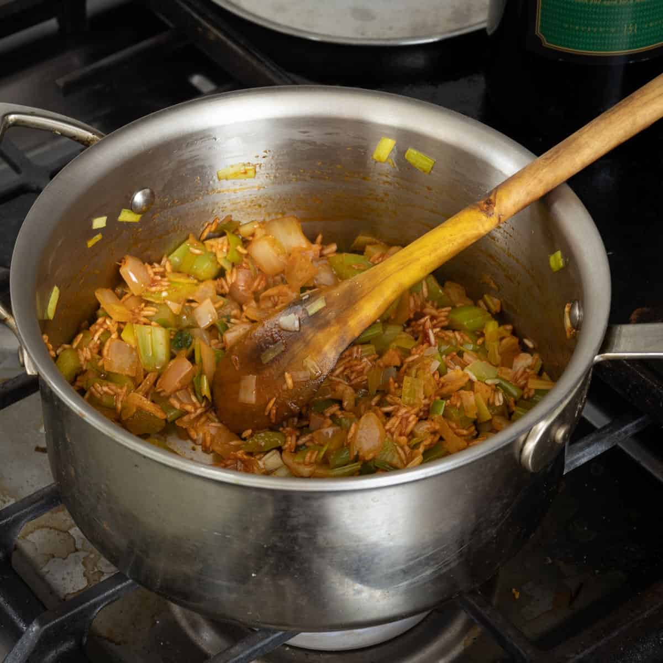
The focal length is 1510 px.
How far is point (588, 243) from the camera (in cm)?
50.9
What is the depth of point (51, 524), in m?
0.56
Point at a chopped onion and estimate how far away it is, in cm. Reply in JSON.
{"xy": [368, 436], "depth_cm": 53.9}
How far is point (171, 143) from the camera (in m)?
0.56
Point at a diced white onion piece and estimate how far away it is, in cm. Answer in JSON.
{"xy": [288, 232], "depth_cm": 60.2}
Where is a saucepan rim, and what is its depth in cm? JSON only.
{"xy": [308, 109], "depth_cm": 56.3}
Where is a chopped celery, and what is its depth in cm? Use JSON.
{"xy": [152, 346], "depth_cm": 57.6}
